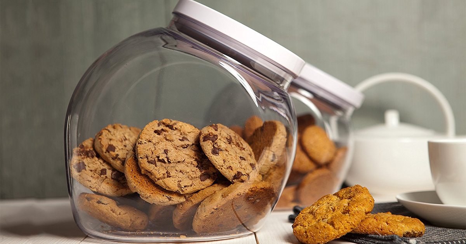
1. Which is farther out, the white plastic seal on lid at (x=328, y=87) or the teapot lid at (x=394, y=128)? Reply in plain English.
Of the white plastic seal on lid at (x=328, y=87) and the teapot lid at (x=394, y=128), the more distant from the viewpoint is the teapot lid.
2. What distance separates the round cookie at (x=231, y=206) from the camera? Reply in plain English.
Measured from the camera, the round cookie at (x=231, y=206) is 51.9 centimeters away.
3. Which of the white ceramic teapot at (x=396, y=146) and the point at (x=464, y=47) is at the greater distance from the camera? Reply in plain English.
As for the white ceramic teapot at (x=396, y=146) and the point at (x=464, y=47), the farther away is the point at (x=464, y=47).
4. Tell me if the glass cookie jar at (x=320, y=136) is beyond 30 centimeters from the camera. Answer yes or no.
yes
5. Find the distance between the point at (x=382, y=101) and the camera. Reply in plain English.
The camera sees the point at (x=382, y=101) at a depth of 95.5 centimeters.
6. I'd like the distance from the camera to the point at (x=287, y=122). Reply in plain English.
The point at (x=287, y=122) is at a depth of 56.2 centimeters.
